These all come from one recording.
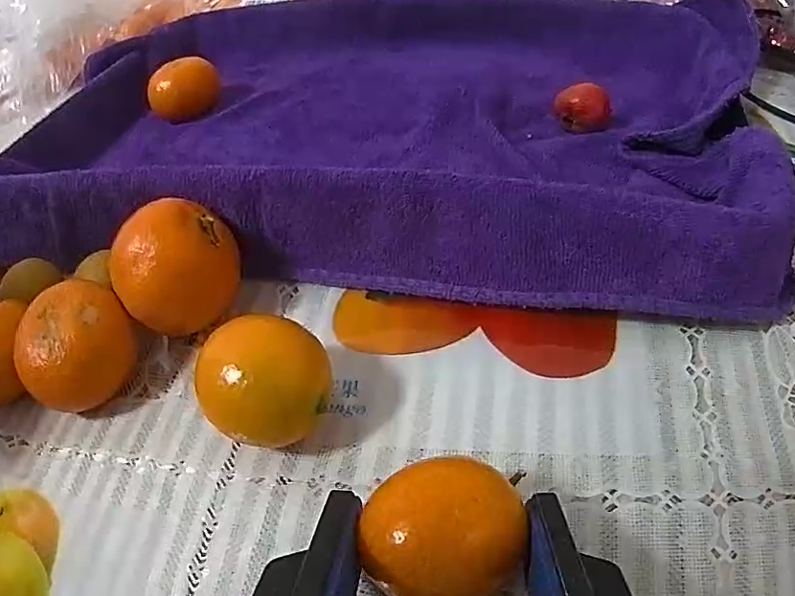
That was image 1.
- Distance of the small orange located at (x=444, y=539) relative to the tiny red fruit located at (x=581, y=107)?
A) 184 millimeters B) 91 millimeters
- A
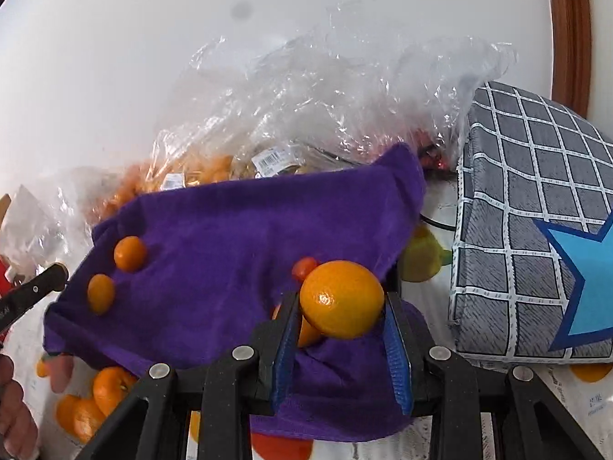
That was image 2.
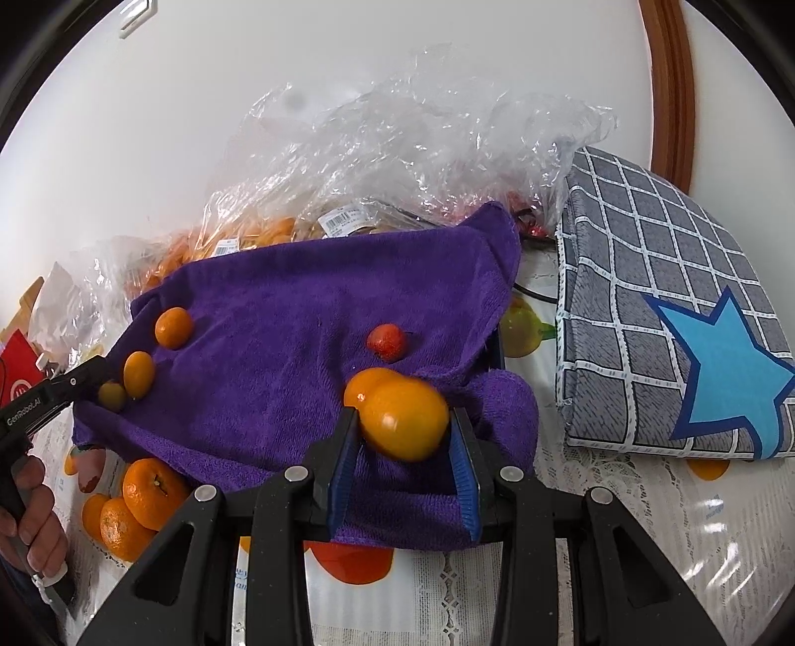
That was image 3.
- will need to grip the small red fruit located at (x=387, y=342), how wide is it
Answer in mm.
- 22 millimeters
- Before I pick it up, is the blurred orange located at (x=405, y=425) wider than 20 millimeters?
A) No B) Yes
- B
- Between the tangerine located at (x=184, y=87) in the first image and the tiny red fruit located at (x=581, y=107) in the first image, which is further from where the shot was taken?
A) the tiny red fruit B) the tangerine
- B
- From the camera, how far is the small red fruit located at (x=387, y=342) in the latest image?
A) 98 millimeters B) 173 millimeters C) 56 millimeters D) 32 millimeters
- B
